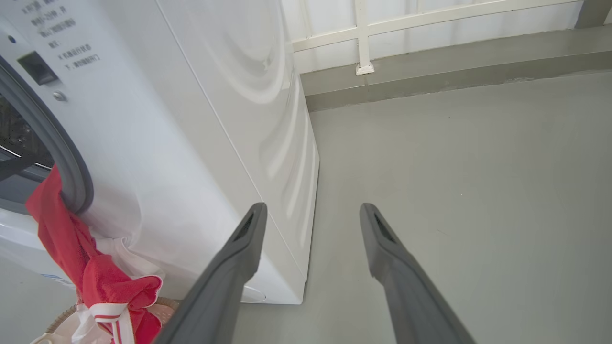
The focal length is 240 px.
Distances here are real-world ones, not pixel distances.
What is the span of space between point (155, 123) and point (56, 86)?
0.316 ft

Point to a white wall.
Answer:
[430, 29]

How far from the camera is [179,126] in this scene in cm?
17.8

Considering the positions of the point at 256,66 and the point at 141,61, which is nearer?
the point at 141,61

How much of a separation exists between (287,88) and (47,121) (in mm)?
356

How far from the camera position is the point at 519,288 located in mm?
375

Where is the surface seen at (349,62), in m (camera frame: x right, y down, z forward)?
(0.185, -0.462, 0.985)

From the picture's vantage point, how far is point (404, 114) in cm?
82.5

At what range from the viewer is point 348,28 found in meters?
0.86

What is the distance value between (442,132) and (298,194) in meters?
0.52

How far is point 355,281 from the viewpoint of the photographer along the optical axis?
1.493 feet

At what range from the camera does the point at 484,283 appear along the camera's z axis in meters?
0.40

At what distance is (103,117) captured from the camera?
171 mm

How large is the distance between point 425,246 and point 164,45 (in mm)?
524

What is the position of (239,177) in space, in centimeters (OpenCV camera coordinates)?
(-7.3, 0.8, 25.7)

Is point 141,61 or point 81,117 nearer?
point 141,61

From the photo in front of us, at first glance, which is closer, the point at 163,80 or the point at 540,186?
the point at 163,80

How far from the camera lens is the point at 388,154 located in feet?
2.29
